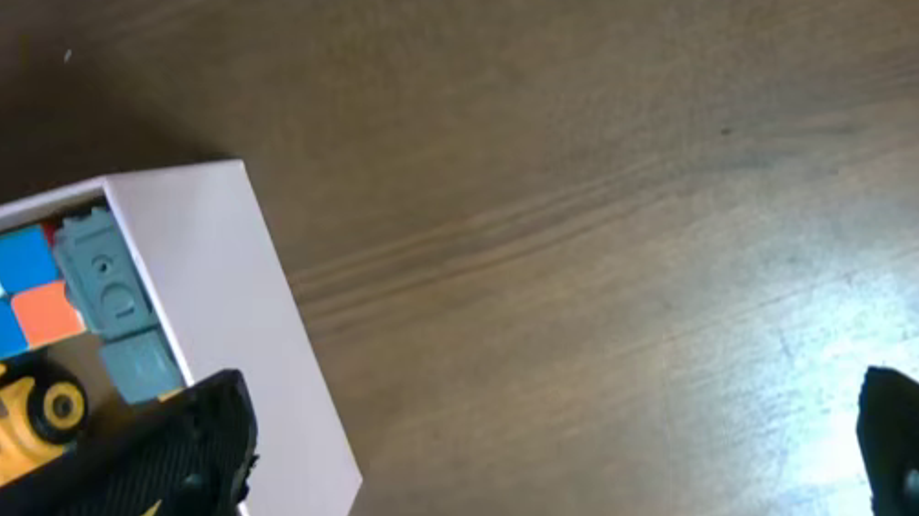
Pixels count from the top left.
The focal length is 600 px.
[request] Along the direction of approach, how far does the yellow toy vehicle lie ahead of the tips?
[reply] 12.8 centimeters.
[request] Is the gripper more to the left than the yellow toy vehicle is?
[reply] No.
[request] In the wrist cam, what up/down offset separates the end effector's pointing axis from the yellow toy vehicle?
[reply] 14.1 centimeters down.
